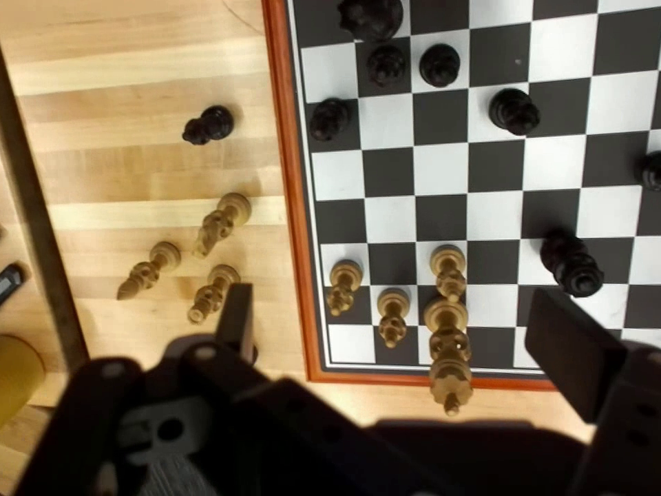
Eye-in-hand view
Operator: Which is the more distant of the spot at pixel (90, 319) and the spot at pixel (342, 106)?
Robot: The spot at pixel (90, 319).
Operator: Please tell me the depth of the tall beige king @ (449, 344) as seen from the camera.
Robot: Approximately 37.6 centimeters.
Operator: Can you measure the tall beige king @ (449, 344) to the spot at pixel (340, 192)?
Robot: Approximately 14.6 centimeters.
